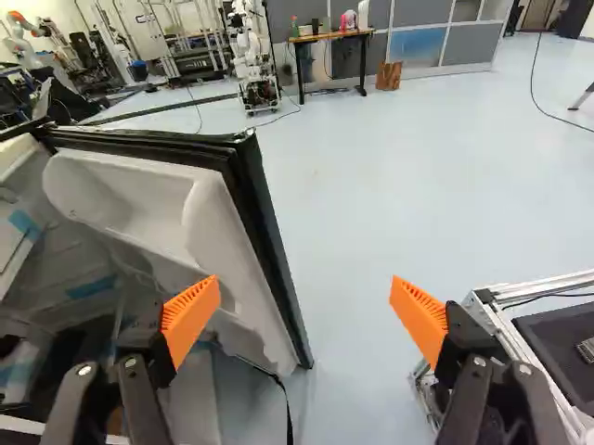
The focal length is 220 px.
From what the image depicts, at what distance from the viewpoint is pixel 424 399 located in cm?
61.8

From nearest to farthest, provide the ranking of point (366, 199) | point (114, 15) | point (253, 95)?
point (366, 199) → point (253, 95) → point (114, 15)

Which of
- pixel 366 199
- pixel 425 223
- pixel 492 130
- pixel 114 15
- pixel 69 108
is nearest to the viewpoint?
pixel 425 223

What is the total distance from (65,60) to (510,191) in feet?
28.000

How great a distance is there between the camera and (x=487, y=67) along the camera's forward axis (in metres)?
3.377

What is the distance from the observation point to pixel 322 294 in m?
0.967

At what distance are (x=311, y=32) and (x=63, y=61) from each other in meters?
6.153

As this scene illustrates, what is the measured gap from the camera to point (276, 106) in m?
2.924

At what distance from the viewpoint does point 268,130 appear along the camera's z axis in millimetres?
2478

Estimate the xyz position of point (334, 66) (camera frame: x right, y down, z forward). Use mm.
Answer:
(413, -2403, 3195)

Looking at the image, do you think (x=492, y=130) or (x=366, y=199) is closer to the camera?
(x=366, y=199)

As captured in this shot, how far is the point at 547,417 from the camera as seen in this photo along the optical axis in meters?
0.077

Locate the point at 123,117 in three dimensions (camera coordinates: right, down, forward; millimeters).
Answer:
(-2925, -1837, 3493)

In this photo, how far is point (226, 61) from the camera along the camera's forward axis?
15.341 ft

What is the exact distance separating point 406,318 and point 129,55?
342.19 inches

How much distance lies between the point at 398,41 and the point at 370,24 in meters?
0.466

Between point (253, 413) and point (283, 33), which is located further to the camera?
point (283, 33)

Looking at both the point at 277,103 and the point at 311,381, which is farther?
the point at 277,103

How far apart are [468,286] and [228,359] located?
1.017 meters

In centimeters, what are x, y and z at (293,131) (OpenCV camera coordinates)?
(-13.3, -108.5, 239.0)

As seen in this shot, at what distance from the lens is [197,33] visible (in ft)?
15.585

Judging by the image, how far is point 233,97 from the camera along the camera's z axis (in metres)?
3.669

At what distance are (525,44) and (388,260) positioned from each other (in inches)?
294.14
